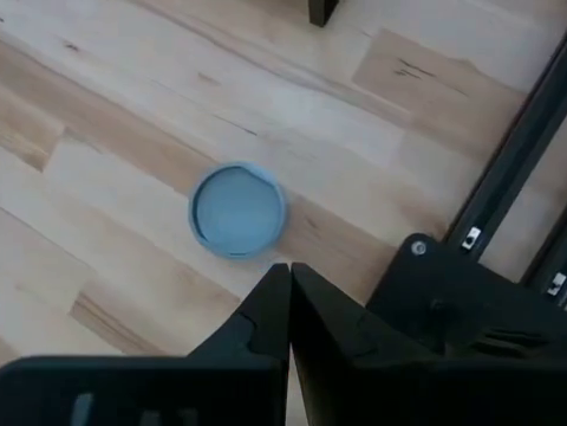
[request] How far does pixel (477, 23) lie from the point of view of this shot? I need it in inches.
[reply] 10.9
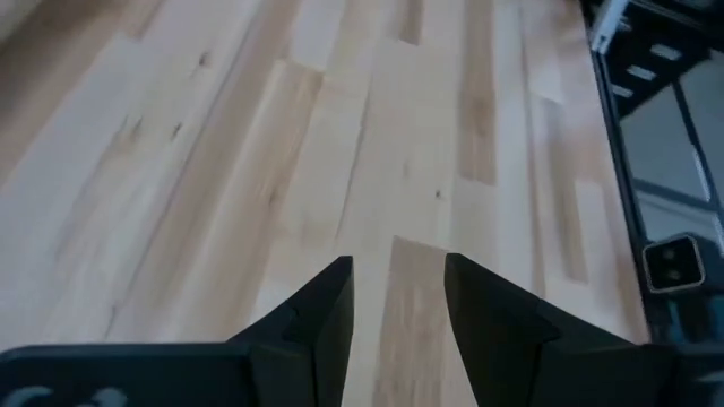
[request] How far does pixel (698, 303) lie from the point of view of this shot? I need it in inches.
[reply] 11.5
